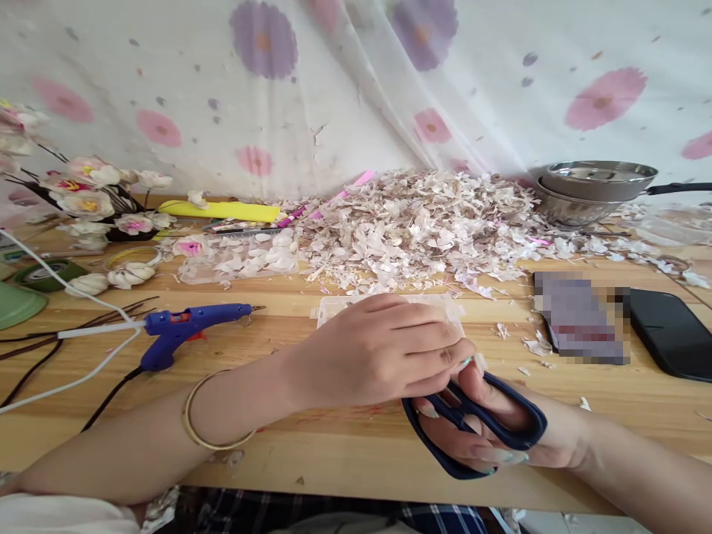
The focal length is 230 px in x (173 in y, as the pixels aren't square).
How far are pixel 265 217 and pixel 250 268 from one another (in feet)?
0.615

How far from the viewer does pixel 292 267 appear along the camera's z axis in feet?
1.300

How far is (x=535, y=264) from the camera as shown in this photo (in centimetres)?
38.1

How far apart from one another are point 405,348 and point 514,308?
0.909 ft

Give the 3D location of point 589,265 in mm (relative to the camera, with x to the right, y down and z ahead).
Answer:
(395, -2, 377)

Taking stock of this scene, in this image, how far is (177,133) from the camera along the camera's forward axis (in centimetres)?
46.7

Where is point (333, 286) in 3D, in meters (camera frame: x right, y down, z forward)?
(-0.036, 0.042, 0.370)

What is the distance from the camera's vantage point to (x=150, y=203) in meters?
0.570

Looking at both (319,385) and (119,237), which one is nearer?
(319,385)

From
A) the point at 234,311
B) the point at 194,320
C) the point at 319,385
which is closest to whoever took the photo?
the point at 319,385

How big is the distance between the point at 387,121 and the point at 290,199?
29.3cm

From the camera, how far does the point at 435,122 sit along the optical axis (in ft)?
1.238

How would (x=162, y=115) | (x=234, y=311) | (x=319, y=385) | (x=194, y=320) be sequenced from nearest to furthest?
(x=319, y=385) → (x=194, y=320) → (x=234, y=311) → (x=162, y=115)

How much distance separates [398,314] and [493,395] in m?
0.097

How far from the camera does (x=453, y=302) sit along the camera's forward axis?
332 mm

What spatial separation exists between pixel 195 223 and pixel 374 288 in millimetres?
468

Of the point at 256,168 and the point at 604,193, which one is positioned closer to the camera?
the point at 604,193

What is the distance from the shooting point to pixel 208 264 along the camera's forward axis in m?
0.427

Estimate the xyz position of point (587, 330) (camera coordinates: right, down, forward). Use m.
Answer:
(0.308, 0.113, 0.296)

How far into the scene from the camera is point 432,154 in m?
0.447

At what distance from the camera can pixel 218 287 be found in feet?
1.260

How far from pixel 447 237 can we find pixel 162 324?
0.407 metres

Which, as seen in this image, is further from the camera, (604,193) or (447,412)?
(604,193)
